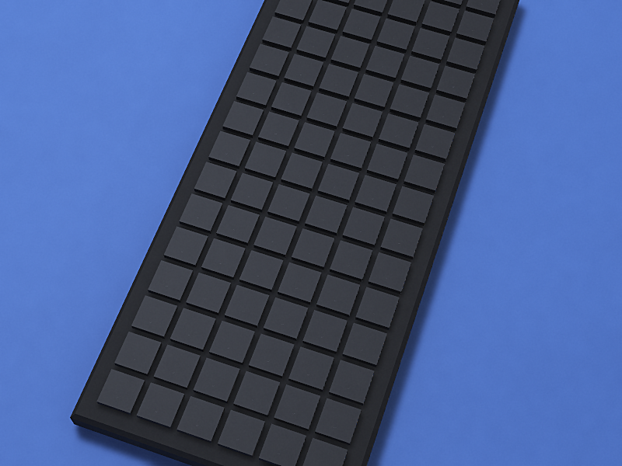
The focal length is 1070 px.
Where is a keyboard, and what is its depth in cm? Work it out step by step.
Pixel: (301, 236)
Edge pixels: (182, 176), (434, 258)
Size in pixels = sqrt((434 - 182)^2 + (258 - 176)^2) = 265 px
Actual size ≈ 12.9 cm
Depth = focal length * actual size / size in pixels = 1070 * 12.9 / 265 = 52.1 cm
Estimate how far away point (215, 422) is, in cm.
46.8
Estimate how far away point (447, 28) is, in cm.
56.6
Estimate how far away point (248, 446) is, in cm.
46.3
